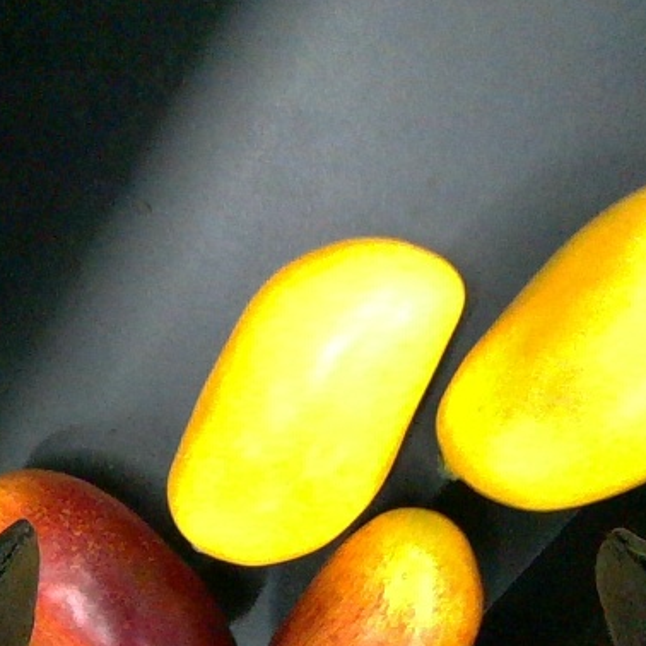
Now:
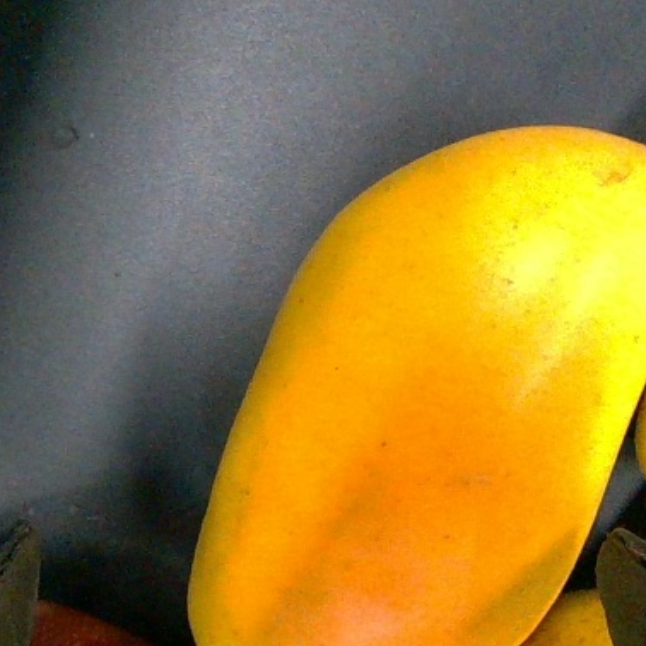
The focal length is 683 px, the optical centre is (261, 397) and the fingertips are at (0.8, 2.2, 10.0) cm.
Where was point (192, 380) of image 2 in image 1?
[193, 358]
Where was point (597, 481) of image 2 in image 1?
[390, 445]
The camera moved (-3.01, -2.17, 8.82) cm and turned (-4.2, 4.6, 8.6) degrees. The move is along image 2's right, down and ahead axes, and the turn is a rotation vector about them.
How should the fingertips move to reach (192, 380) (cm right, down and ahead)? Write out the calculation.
In image 1: (193, 358)
Lens distortion: small
With the camera's turn undone = (193, 358) rotated by (4.2, -4.6, -8.6) degrees = (128, 322)
Parallax in x = 128 - 192 = -64 px
Pixels from centre = 128 - 261 = -133 px
Depth = (focal length * move right - pixels from centre * move ahead) / parallax = (683 * (-3.01) - (-133) * 8.82) / (-64) = (-2055.83 - (-1173.06)) / (-64) = -882.77 / (-64) = 13.8 cm
Right of the camera = (x - centre x) * depth / focal length = (192 - 261) * 13.8 / 683 = -1.4 cm
Down from the camera = (y - centre y) * depth / focal length = (380 - 397) * 13.8 / 683 = -0.3 cm
From the fingertips = (right, down, depth) - fingertips = (-1.4, -0.3, 13.8) - (0.8, 2.2, 10.0) = (-2.2, -2.5, 3.8) cm
Between the fingers? no
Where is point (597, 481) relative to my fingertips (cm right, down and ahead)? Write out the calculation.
In image 1: (390, 445)
Lens distortion: small
With the camera's turn undone = (390, 445) rotated by (4.2, -4.6, -8.6) degrees = (336, 379)
Parallax in x = 336 - 597 = -261 px
Pixels from centre = 336 - 261 = 75 px
Depth = (focal length * move right - pixels from centre * move ahead) / parallax = (683 * (-3.01) - 75 * 8.82) / (-261) = (-2055.83 - 661.5) / (-261) = -2717.33 / (-261) = 10.4 cm
Right of the camera = (x - centre x) * depth / focal length = (597 - 261) * 10.4 / 683 = 5.1 cm
Down from the camera = (y - centre y) * depth / focal length = (481 - 397) * 10.4 / 683 = 1.3 cm
From the fingertips = (right, down, depth) - fingertips = (5.1, 1.3, 10.4) - (0.8, 2.2, 10.0) = (4.3, -0.9, 0.4) cm
Between the fingers? maybe
